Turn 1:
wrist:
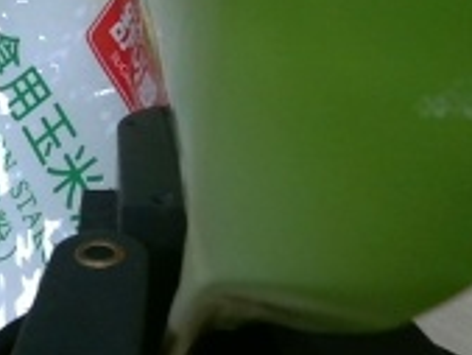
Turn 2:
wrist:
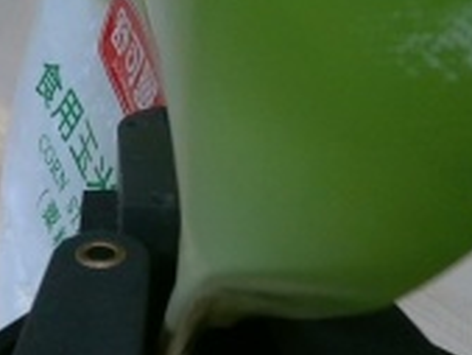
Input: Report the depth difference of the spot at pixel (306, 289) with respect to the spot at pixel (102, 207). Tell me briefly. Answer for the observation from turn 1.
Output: -21mm.
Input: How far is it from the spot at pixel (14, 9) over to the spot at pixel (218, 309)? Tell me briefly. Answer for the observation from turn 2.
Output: They're about 168mm apart.
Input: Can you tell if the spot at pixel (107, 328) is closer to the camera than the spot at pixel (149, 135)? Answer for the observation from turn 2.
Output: yes
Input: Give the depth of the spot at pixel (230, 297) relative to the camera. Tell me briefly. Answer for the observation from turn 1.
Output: The depth is 72mm.
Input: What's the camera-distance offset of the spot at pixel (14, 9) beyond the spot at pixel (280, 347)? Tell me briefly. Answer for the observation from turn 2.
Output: That's about 135mm.
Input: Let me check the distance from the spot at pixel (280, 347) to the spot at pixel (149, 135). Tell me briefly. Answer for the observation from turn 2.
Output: Around 40mm, point to point.
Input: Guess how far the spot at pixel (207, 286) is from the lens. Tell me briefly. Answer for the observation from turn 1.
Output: The spot at pixel (207, 286) sits about 72mm away.
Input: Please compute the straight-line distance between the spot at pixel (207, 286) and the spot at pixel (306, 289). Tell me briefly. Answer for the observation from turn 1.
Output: I get 11mm.
